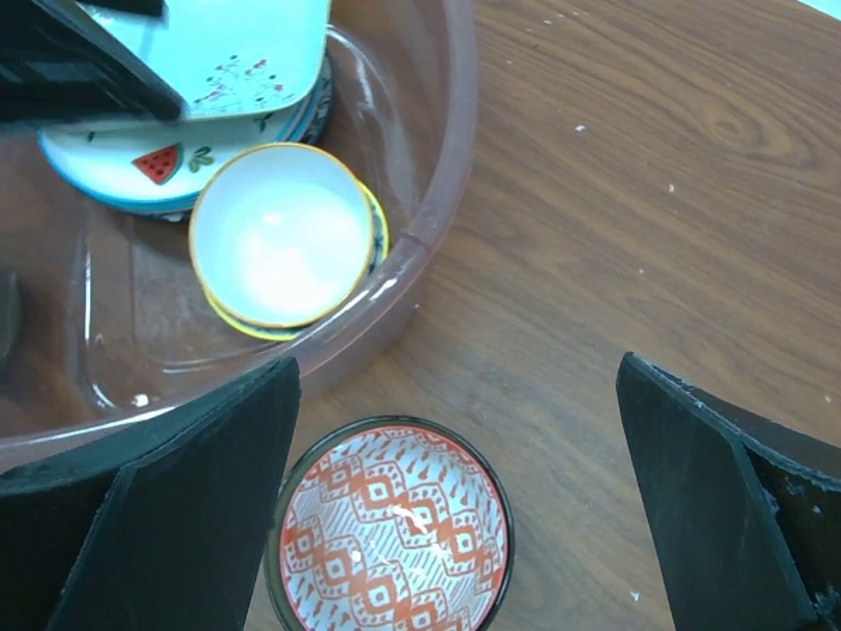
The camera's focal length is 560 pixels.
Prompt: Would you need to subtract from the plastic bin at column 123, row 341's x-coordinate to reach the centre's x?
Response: No

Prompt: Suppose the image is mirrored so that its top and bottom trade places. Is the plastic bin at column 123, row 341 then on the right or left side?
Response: Left

